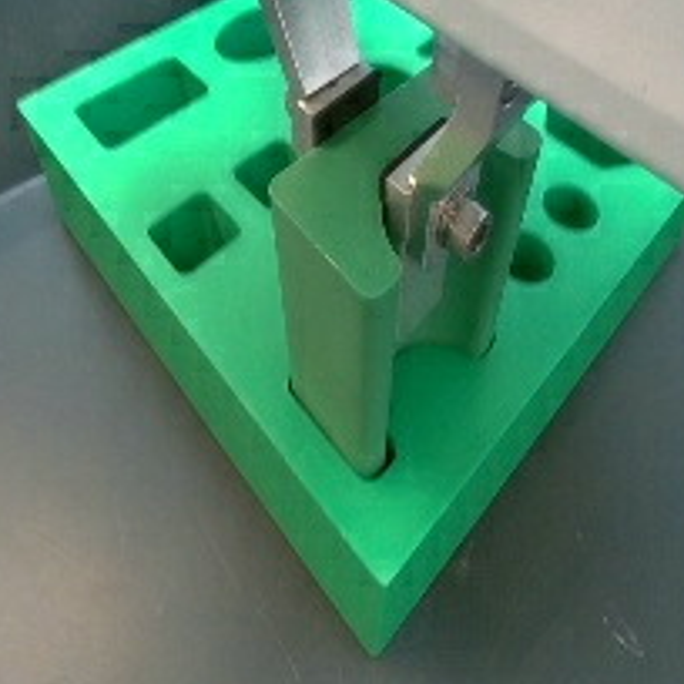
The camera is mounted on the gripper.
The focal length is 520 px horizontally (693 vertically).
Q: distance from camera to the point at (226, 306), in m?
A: approximately 0.181 meters
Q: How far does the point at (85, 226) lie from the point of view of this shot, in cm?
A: approximately 23.7 centimeters
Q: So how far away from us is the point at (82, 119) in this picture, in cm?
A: approximately 24.5 centimeters
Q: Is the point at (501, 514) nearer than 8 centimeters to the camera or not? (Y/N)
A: N
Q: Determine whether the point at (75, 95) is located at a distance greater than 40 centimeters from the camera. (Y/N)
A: N
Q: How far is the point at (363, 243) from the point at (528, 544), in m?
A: approximately 0.123 meters
